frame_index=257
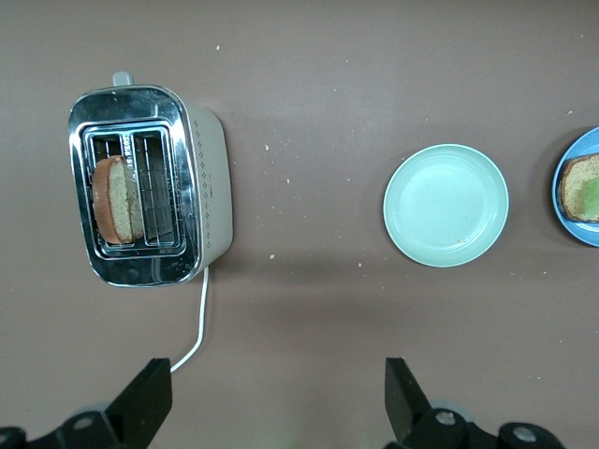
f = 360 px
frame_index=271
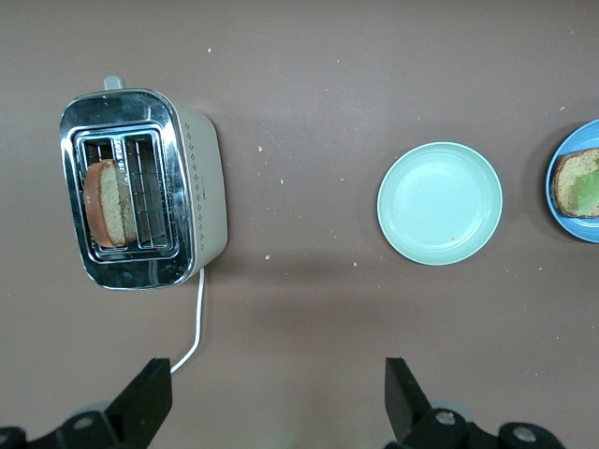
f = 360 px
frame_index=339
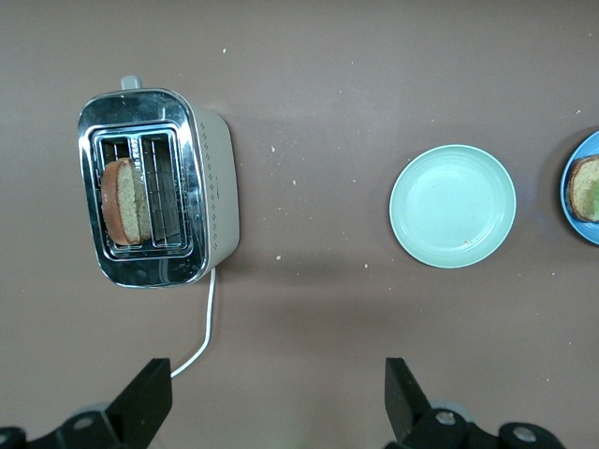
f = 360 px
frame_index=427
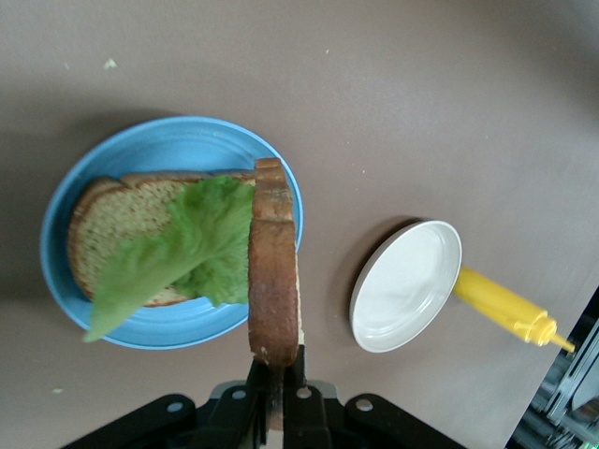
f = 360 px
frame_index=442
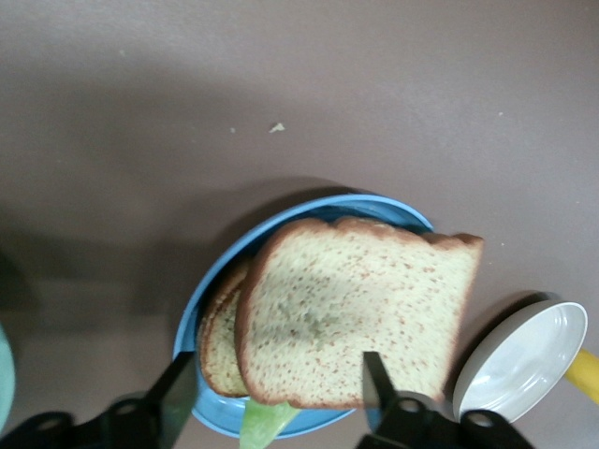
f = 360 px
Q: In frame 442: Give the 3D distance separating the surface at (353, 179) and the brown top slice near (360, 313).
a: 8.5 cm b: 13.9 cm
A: a
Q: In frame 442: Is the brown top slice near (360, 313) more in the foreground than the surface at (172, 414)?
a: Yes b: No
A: b
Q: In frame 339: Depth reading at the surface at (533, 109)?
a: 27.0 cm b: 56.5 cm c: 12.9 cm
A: b
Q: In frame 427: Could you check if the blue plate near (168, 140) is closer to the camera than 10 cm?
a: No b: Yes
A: a
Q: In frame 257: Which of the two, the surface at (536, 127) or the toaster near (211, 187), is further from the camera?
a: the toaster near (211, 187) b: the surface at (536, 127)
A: b
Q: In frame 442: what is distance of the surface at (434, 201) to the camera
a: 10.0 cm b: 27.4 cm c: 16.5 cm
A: b
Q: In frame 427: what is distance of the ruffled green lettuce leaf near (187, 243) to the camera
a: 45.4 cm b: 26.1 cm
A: b
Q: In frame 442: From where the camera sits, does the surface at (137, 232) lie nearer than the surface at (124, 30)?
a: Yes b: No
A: b
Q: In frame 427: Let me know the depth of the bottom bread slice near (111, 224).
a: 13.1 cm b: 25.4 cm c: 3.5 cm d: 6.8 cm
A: b
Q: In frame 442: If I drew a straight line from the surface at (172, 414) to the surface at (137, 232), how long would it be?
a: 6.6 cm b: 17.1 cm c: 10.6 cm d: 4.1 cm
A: c
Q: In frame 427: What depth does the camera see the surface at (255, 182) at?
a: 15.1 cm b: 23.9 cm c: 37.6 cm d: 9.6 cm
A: a
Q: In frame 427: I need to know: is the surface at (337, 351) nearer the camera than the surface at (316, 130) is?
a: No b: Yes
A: a
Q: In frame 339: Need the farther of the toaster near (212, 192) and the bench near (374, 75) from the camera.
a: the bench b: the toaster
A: a
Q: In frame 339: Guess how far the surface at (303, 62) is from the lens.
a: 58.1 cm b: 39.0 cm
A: a
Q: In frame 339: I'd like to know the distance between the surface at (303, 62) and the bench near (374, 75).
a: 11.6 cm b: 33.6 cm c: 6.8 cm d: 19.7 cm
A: a
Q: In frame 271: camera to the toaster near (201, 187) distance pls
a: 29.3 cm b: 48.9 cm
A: b
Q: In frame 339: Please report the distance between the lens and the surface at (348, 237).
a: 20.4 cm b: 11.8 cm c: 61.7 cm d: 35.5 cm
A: c
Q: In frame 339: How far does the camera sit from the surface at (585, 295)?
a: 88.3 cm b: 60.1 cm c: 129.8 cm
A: b
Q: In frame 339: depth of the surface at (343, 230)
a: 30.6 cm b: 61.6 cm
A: b
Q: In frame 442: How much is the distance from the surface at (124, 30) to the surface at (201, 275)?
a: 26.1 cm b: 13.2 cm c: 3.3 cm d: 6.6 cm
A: b
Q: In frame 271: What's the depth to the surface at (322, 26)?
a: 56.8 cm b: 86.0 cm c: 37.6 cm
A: a
